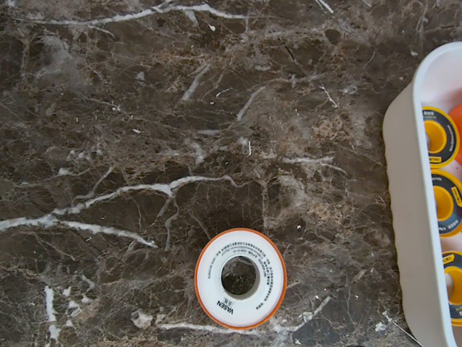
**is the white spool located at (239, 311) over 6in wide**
no

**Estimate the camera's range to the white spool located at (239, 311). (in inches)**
about 9.0in

